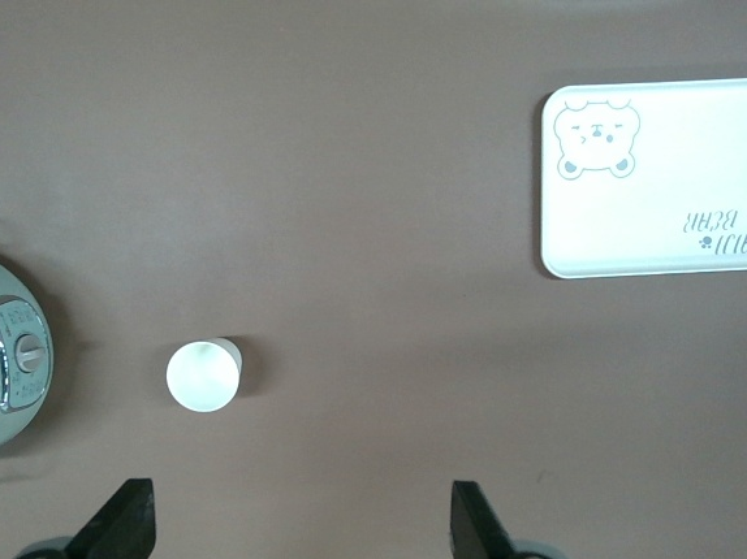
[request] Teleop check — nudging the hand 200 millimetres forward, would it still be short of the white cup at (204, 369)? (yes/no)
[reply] yes
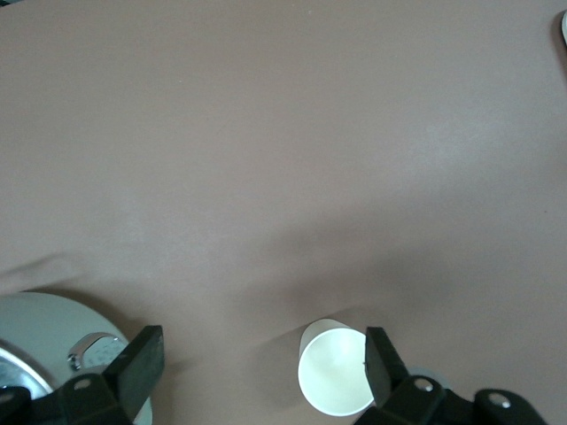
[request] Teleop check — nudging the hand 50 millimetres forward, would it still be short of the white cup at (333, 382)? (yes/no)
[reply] yes
